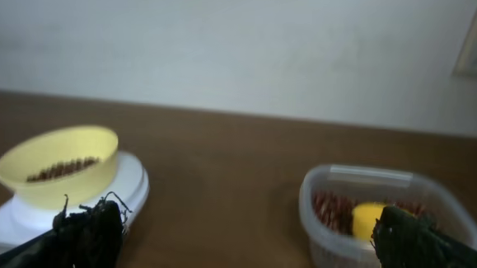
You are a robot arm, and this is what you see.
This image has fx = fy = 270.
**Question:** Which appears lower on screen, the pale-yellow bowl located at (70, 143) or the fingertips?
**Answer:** the fingertips

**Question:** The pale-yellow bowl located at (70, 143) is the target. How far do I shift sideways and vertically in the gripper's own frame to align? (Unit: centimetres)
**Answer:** left by 24.8 centimetres / down by 10.9 centimetres

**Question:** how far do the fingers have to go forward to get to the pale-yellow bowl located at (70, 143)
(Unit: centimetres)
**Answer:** about 24.0 centimetres

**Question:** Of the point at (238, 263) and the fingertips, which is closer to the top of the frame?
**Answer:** the fingertips

